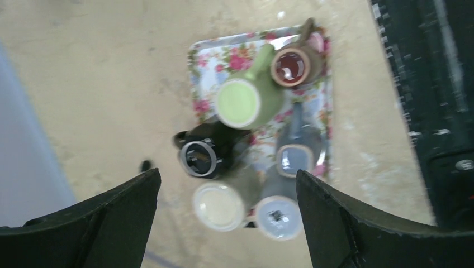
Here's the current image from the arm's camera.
Projected onto the approach axis, the distance from the fingertips to the green mug at (246,101) comes to 0.13 metres.
The distance from the fingertips to the crowded tray at (195,50) is 0.29 metres.
